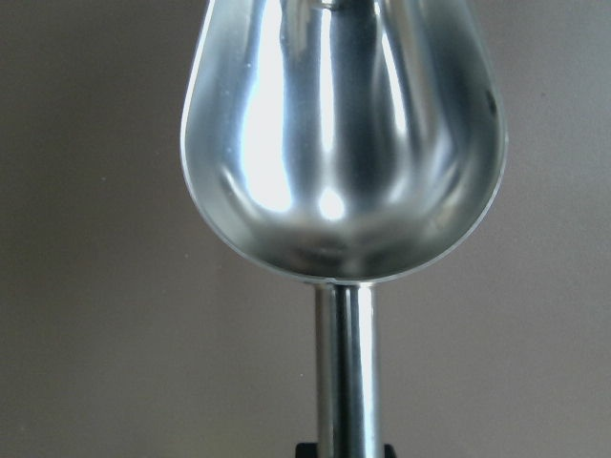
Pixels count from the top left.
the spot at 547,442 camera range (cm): 29.0
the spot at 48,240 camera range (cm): 24.9
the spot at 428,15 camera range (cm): 17.9
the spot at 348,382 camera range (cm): 10.6
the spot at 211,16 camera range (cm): 15.3
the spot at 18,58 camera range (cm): 23.1
